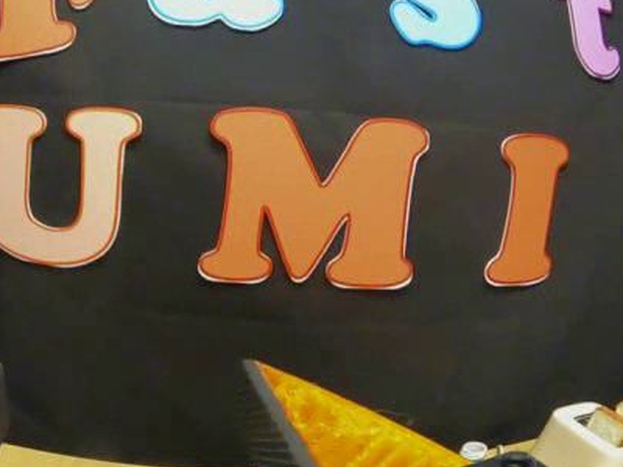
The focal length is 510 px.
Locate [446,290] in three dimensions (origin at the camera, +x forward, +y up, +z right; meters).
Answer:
(0.898, -0.120, 0.254)

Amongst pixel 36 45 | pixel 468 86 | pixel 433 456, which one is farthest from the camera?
pixel 468 86

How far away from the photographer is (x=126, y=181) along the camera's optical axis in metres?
0.786

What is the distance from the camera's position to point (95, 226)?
2.603ft

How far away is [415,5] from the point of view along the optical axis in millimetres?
834

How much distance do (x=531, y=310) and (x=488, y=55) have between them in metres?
0.550

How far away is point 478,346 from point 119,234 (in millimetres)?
721

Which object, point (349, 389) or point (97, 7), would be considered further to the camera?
point (349, 389)

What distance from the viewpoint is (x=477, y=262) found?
902 millimetres

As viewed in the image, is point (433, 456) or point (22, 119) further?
point (22, 119)

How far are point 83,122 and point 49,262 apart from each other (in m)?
0.296

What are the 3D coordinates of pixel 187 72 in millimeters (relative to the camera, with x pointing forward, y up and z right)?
(779, 308, -198)

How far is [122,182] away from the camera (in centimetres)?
78.5

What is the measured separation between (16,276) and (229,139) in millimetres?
485

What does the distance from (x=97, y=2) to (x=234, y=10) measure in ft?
0.831

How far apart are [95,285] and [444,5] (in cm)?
87.3

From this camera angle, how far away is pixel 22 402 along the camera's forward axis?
830mm

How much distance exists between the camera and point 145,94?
772 millimetres

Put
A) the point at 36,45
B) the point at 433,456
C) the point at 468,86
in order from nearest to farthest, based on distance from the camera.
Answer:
1. the point at 433,456
2. the point at 36,45
3. the point at 468,86

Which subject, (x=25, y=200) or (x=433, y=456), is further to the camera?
(x=25, y=200)

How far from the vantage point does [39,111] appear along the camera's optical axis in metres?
0.753

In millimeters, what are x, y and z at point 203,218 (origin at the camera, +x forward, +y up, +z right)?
(812, 27, -179)

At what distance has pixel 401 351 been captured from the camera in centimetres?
89.9
